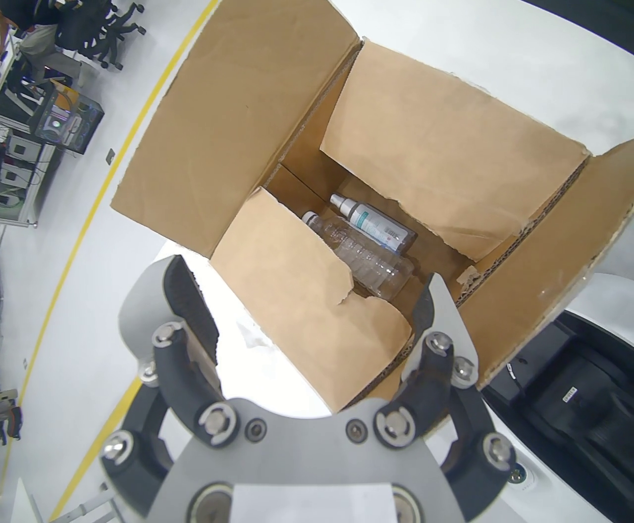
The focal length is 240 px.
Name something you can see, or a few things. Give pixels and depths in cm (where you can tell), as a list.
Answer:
- spray bottle (375, 226): 33.7 cm
- clear plastic bottle (366, 259)

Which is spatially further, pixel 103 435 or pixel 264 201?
pixel 103 435

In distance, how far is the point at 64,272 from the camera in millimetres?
1987

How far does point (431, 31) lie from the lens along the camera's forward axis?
35.8 cm

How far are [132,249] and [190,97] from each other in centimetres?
177.1

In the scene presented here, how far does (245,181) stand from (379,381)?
0.253 meters

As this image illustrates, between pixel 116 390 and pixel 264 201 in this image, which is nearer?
pixel 264 201

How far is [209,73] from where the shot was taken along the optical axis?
22.0 cm

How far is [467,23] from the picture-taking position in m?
0.336

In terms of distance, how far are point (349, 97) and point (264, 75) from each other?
96 millimetres

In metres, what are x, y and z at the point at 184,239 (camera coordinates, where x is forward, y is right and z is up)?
(0.286, -0.152, 0.029)

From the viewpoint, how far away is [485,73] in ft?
1.061

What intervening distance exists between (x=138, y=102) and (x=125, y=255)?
120.1 cm

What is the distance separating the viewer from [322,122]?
281 millimetres

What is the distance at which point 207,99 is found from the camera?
0.230 m

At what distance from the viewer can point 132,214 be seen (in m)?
0.257

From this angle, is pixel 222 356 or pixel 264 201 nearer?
pixel 264 201

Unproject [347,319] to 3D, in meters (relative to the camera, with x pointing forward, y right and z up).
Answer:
(0.217, 0.036, -0.051)
